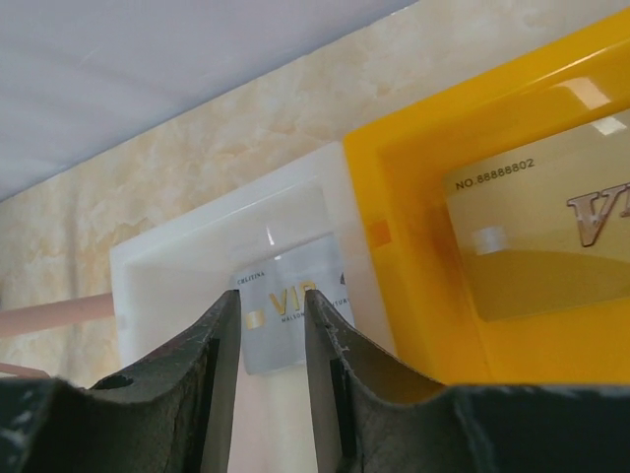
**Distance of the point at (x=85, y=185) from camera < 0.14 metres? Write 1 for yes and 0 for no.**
0

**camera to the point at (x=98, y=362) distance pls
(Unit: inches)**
12.0 inches

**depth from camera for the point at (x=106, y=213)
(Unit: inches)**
12.6 inches

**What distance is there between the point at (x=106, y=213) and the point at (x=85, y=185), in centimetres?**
4.2 centimetres

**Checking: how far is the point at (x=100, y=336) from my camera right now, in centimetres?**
30.6 centimetres

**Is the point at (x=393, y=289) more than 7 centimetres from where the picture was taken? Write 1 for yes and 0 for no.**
1

